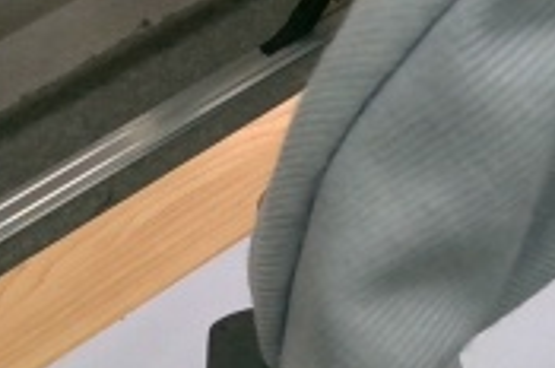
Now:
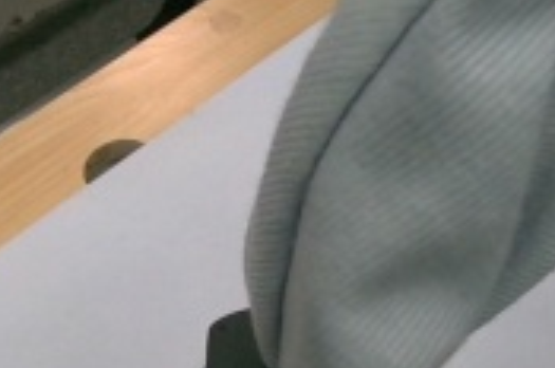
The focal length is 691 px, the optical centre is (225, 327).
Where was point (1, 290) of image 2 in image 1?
[186, 316]
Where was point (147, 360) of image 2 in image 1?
out of view
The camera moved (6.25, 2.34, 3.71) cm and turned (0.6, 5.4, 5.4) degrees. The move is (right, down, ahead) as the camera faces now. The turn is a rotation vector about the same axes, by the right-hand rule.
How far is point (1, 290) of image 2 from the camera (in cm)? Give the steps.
Same point in image 1: (186, 316)
Lens distortion: small
With the camera's turn undone = (186, 316) rotated by (-0.6, -5.4, -5.4) degrees = (120, 330)
Parallax in x = 120 - 1 = 119 px
Pixels from centre = 120 - 225 = -105 px
Depth = (focal length × move right - pixels from centre × move ahead) / parallax = (691 × 6.25 - (-105) × 3.71) / 119 = (4318.75 - (-389.55)) / 119 = 4708.3 / 119 = 39.6 cm
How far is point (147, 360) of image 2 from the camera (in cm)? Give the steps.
Same point in image 1: out of view, so can't triangulate
Depth ≈ 36.8 cm
